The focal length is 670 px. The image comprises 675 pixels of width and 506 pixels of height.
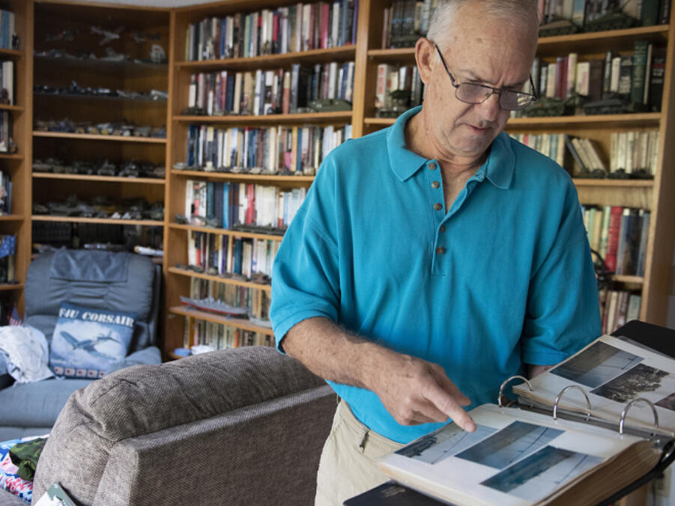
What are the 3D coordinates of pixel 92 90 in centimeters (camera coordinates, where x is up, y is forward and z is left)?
(97, 396, 146)

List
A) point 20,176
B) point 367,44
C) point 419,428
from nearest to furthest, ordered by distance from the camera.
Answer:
1. point 419,428
2. point 367,44
3. point 20,176

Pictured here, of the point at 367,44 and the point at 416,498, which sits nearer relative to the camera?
the point at 416,498

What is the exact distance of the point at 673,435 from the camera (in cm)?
79

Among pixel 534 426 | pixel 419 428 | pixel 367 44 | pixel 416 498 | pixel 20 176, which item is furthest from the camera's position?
pixel 20 176

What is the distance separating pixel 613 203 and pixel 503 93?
6.75 feet

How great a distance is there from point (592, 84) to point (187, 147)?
245cm

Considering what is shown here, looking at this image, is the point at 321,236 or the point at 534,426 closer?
the point at 534,426

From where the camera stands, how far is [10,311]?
13.2ft

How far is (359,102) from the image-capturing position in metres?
3.29

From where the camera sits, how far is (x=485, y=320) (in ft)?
3.60

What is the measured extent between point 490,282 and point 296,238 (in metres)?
0.34

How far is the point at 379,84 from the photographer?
335 centimetres

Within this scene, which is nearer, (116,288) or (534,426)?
(534,426)

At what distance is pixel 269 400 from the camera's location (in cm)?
151

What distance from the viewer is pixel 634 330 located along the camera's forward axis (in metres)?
1.12

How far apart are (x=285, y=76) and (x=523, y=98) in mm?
2769

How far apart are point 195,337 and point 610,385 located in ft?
11.5

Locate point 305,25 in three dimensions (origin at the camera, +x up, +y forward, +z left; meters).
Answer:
(1.22, 3.59, 0.17)

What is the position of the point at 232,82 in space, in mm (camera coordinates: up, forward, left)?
(1004, 3936, 619)

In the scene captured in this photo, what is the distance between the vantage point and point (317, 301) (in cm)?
109

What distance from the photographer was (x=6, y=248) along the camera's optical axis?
388 cm

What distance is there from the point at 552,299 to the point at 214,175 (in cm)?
312
